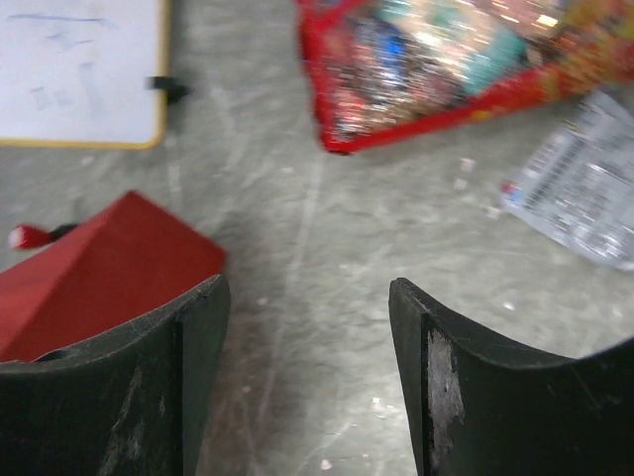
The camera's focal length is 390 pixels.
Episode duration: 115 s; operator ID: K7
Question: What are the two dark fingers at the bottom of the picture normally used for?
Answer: They are normally used for gripping and picking up objects.

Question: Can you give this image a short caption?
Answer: Gripper above scattered items on a grey surface

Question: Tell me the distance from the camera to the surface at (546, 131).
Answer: 26.5 centimetres

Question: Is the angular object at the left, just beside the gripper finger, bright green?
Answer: No, the angular object at the left is red.

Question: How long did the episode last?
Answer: 115 s

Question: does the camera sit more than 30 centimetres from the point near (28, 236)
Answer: Yep

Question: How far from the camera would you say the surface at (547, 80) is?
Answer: 23.1 centimetres

